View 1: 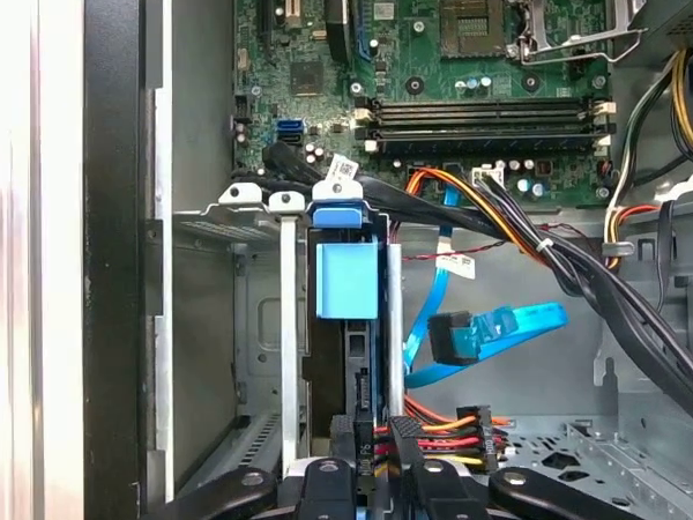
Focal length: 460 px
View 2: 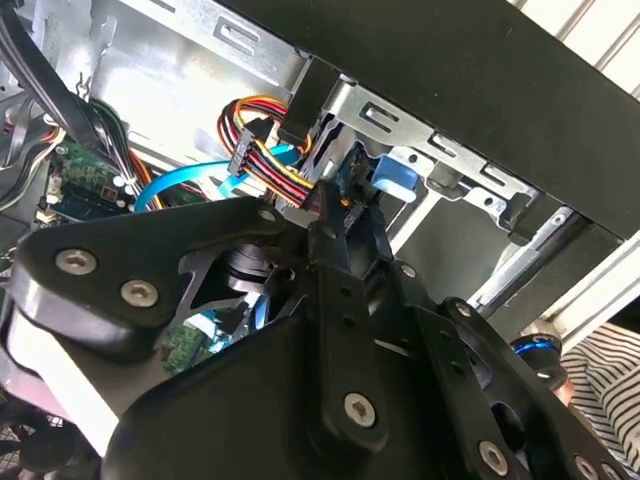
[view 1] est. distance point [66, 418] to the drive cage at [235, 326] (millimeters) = 143
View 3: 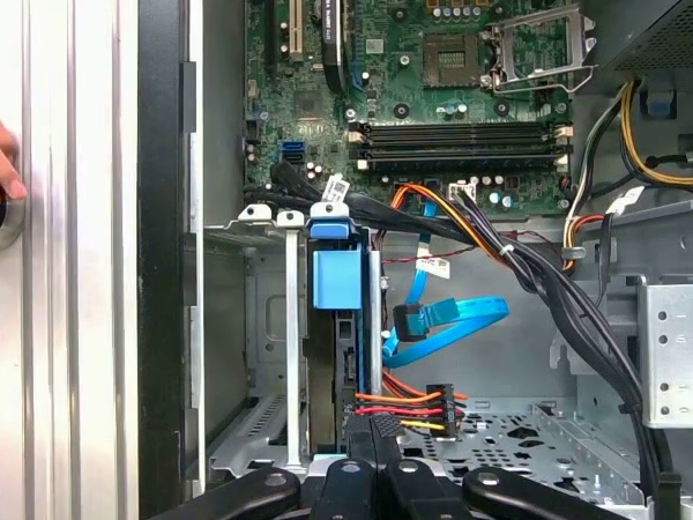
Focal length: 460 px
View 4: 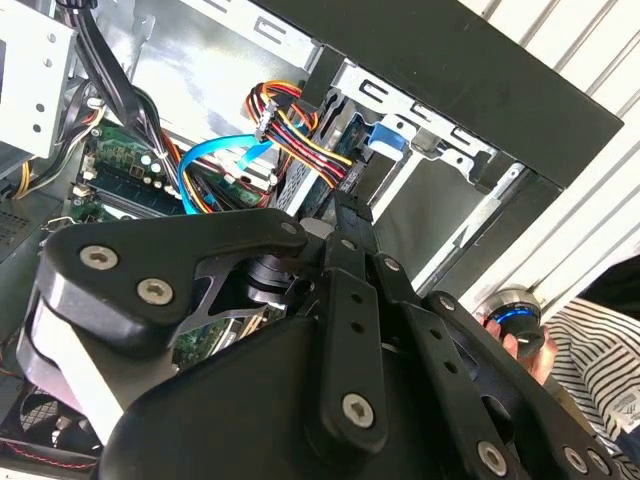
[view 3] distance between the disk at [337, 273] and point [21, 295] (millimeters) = 322
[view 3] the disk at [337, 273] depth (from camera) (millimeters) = 206
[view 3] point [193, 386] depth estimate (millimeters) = 198
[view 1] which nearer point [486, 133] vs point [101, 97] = point [101, 97]
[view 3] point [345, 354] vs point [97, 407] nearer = point [345, 354]
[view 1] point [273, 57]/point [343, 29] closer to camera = point [343, 29]
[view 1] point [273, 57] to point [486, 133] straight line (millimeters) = 148
